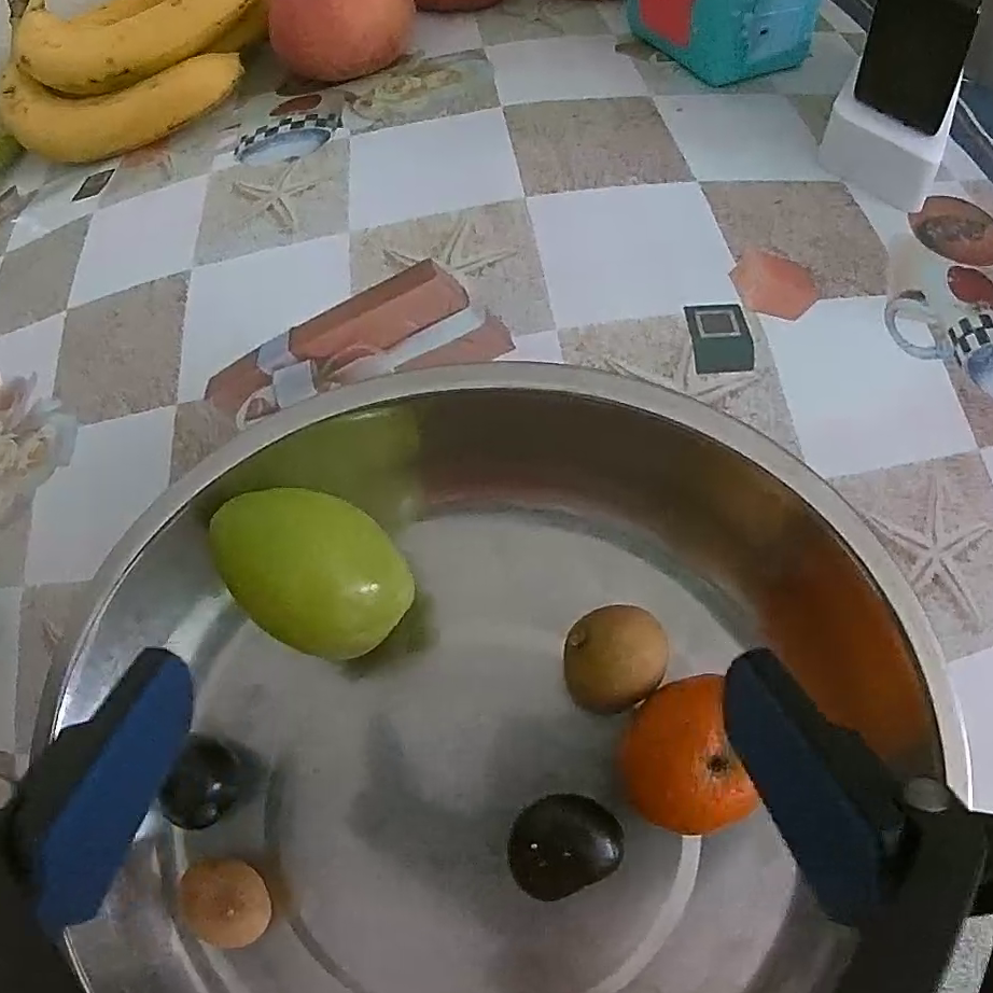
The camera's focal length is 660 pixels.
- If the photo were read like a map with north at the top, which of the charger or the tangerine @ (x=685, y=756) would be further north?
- the charger
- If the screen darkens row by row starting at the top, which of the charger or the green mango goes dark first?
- the charger
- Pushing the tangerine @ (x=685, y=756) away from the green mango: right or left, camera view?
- right
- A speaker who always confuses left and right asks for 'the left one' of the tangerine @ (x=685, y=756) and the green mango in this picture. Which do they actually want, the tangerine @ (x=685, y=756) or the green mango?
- the tangerine
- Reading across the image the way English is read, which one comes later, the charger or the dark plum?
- the charger
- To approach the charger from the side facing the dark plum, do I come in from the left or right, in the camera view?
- left
